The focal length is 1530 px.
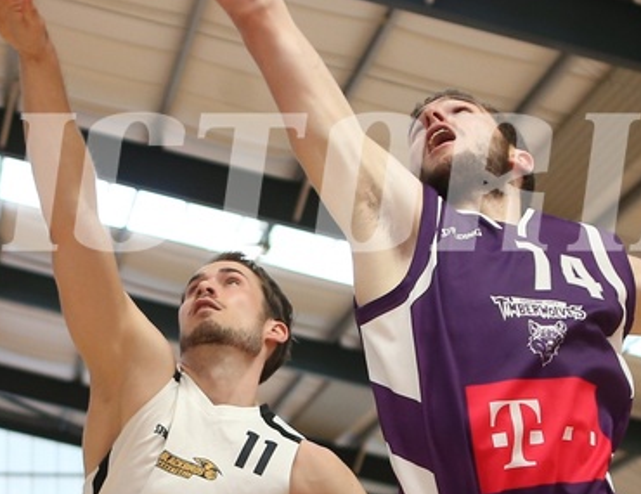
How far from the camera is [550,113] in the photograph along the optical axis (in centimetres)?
1412

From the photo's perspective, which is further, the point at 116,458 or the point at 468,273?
the point at 116,458

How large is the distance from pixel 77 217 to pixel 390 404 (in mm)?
1602

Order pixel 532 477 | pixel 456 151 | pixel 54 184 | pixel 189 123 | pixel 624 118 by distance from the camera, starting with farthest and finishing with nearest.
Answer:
pixel 189 123 > pixel 624 118 > pixel 54 184 > pixel 456 151 > pixel 532 477

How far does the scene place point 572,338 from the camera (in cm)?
309

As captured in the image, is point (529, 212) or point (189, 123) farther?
point (189, 123)

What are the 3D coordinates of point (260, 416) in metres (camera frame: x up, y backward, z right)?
(-0.53, -4.77, -0.18)

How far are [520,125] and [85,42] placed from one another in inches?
183

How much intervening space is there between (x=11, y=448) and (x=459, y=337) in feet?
88.3

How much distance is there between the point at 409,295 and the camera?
314 centimetres

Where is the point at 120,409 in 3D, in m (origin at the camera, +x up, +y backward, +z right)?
(-0.48, -4.54, -0.59)

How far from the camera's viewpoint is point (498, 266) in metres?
3.18

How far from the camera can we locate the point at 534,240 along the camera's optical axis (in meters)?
3.32

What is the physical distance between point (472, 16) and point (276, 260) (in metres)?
7.67

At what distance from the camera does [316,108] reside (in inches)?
128

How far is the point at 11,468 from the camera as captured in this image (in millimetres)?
28820

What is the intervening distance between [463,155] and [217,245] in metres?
15.9

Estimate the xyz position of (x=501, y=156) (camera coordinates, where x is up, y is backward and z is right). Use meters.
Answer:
(0.21, -3.56, 0.42)

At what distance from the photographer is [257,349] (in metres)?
5.00

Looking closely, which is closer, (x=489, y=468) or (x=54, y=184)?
(x=489, y=468)

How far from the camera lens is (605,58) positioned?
39.7 ft

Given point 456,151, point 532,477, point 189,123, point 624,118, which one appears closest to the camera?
point 532,477

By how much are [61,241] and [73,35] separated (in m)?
11.4
